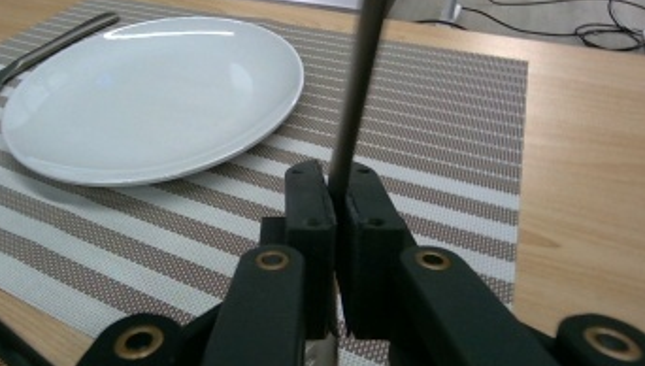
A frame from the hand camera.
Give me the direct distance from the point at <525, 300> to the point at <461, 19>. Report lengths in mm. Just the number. 1736
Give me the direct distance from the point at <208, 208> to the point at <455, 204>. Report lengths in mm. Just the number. 130
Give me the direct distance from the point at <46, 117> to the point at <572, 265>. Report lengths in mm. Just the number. 316
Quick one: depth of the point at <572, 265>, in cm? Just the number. 19.6
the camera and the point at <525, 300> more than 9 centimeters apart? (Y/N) Y.
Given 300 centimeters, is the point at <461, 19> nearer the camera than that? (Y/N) Y.
